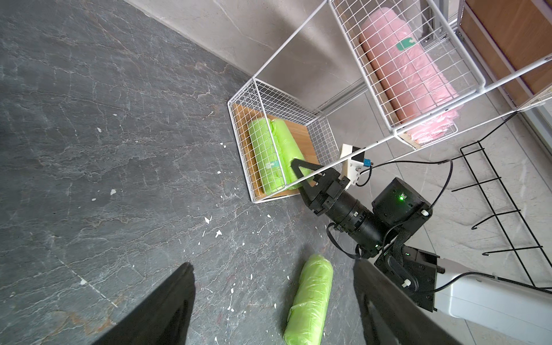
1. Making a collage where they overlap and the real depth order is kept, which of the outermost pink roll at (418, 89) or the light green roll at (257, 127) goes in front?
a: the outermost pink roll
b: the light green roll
a
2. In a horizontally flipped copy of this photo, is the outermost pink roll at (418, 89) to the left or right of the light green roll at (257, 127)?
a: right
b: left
b
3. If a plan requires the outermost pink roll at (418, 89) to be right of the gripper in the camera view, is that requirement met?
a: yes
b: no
a
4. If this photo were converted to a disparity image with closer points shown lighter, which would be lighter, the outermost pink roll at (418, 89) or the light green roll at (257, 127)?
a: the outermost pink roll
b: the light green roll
a
